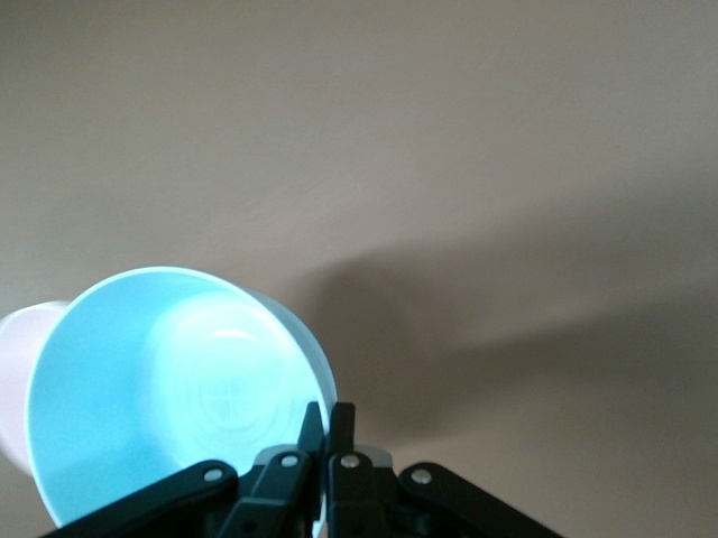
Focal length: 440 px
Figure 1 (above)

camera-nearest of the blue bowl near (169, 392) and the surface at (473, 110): The blue bowl near (169, 392)
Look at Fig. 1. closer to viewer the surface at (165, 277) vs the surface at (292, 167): The surface at (165, 277)
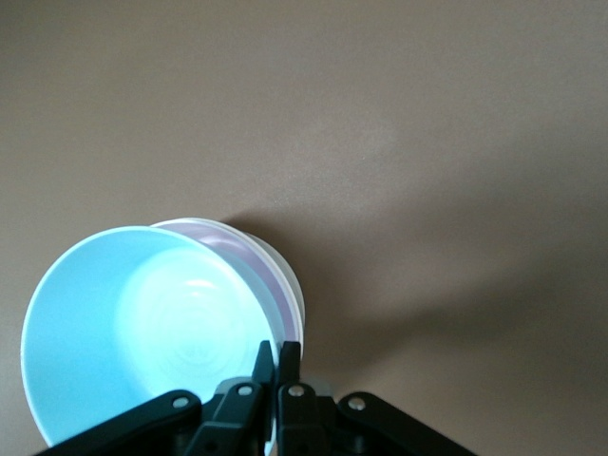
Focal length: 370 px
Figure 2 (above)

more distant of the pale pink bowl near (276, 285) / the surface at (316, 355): The surface at (316, 355)
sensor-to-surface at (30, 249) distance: 0.282 m
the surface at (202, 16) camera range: 0.234 m
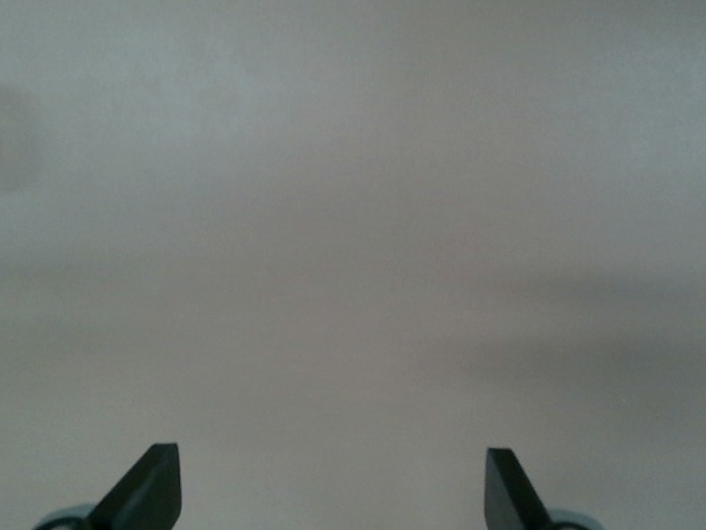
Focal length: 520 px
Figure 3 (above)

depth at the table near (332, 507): 0.646 m
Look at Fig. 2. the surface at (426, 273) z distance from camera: 0.207 m
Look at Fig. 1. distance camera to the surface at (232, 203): 0.282 m
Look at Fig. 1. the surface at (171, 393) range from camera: 0.200 m
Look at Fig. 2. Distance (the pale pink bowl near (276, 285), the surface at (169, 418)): 0.086 m
